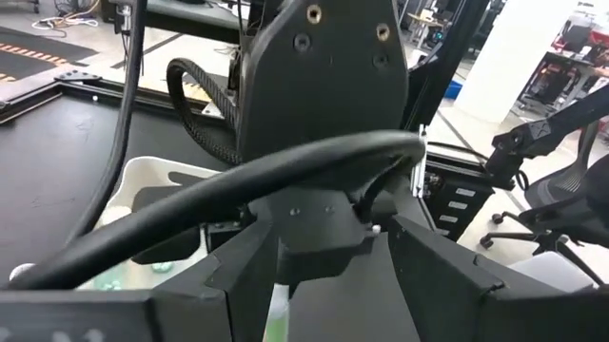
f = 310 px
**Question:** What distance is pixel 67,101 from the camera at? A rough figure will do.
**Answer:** About 23 inches.

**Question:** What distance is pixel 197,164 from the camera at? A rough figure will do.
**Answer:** About 20 inches.

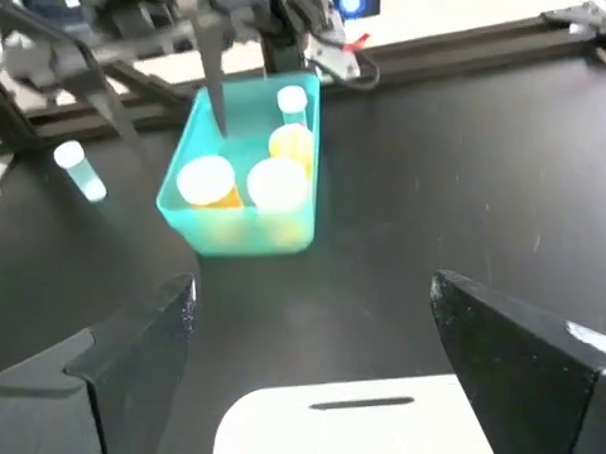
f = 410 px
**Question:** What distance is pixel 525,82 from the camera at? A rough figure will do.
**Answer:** About 18 inches.

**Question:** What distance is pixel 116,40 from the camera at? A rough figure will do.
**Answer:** About 11 inches.

